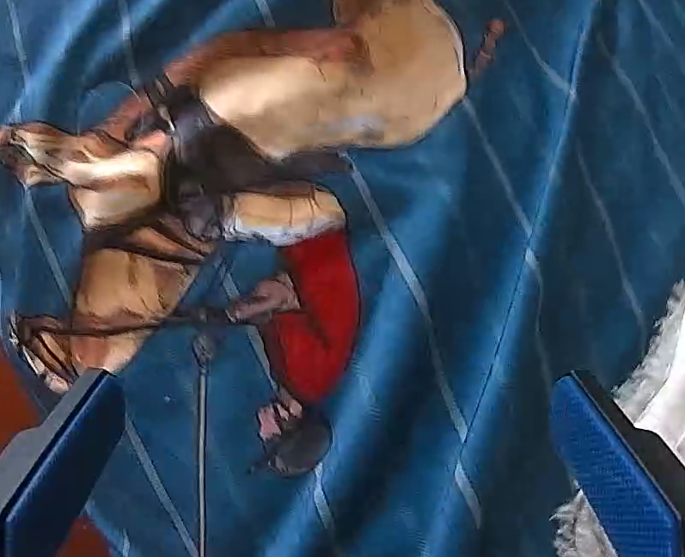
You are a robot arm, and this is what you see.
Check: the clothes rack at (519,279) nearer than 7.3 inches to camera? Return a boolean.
No clothes rack in view.

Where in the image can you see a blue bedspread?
(586,21)

